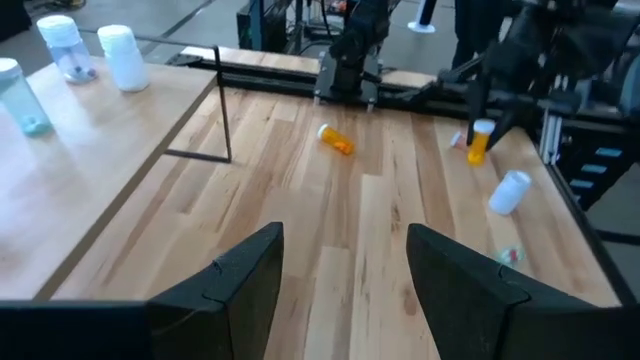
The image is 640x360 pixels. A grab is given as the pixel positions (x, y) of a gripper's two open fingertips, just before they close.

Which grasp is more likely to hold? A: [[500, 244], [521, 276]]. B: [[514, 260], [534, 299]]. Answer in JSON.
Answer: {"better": "A", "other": "finger_hits_object"}

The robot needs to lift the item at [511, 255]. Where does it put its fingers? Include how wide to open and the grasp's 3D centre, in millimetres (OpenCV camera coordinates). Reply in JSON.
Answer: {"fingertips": [[503, 247], [516, 272]], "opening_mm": 37, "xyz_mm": [238, 98, 406]}

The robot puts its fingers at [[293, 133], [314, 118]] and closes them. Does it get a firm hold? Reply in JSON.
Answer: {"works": false, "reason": "misses"}

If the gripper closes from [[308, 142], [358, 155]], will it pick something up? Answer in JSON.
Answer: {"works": false, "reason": "slips"}

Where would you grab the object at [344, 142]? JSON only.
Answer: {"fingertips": [[311, 135], [360, 148]]}

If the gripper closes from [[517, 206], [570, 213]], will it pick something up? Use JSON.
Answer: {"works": false, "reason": "misses"}

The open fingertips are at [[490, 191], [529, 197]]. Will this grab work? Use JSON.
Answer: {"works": true}

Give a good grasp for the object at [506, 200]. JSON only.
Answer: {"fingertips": [[490, 183], [527, 203]]}

